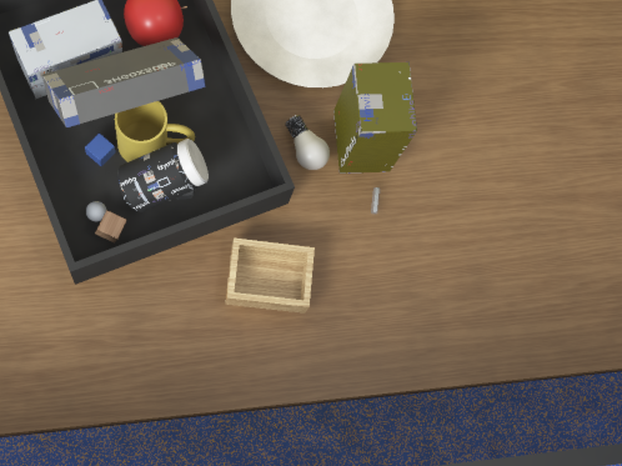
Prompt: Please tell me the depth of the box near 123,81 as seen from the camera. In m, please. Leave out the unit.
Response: 1.25

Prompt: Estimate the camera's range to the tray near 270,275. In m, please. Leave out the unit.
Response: 1.36

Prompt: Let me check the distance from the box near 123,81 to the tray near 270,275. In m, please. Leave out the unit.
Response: 0.32

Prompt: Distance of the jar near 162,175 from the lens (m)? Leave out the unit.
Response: 1.29

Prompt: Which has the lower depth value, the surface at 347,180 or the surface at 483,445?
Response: surface at 347,180

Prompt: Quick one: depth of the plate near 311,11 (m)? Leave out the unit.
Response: 1.47

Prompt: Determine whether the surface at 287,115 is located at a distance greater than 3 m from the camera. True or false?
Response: False

